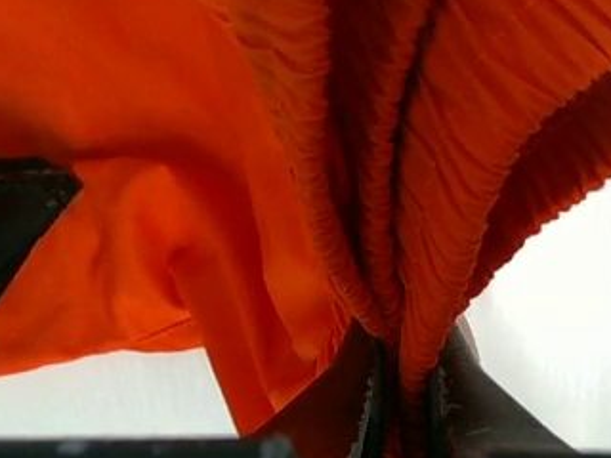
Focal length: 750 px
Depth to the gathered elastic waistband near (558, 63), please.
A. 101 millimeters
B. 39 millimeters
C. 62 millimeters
A. 101 millimeters
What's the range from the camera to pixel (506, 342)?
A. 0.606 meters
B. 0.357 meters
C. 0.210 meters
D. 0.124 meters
B. 0.357 meters
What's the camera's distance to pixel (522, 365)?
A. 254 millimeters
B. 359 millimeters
B. 359 millimeters
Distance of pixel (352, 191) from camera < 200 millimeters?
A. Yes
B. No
A. Yes
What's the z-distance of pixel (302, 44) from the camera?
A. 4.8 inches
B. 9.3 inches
A. 4.8 inches
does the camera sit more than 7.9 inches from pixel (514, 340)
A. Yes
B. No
A. Yes
